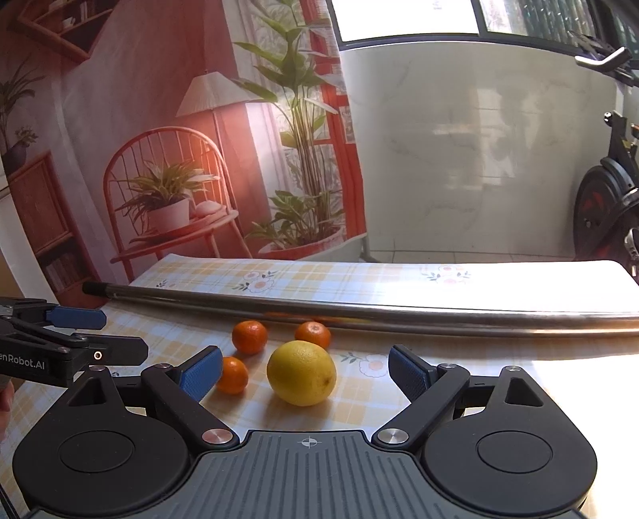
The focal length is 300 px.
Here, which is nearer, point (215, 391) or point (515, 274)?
point (215, 391)

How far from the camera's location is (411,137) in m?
1.104

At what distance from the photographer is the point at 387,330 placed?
0.290 m

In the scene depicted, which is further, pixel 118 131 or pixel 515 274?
pixel 118 131

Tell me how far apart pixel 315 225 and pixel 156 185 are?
1.905 feet

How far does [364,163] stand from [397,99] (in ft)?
1.082

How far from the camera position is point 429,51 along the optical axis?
0.866 metres

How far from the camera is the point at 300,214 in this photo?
3.469 feet

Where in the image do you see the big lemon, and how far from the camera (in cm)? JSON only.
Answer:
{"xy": [302, 372], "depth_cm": 22.1}

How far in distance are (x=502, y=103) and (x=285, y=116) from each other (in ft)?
2.932

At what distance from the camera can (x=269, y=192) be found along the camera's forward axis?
98.3 cm

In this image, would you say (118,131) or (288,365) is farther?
(118,131)

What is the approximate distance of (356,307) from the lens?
302 millimetres

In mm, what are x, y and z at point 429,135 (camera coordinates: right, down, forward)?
(515, -599, 1072)

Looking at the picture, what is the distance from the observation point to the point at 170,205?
0.852m

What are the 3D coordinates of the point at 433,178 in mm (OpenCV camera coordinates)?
(552, -438, 1164)

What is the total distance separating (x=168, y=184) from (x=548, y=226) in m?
1.573

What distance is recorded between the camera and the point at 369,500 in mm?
37
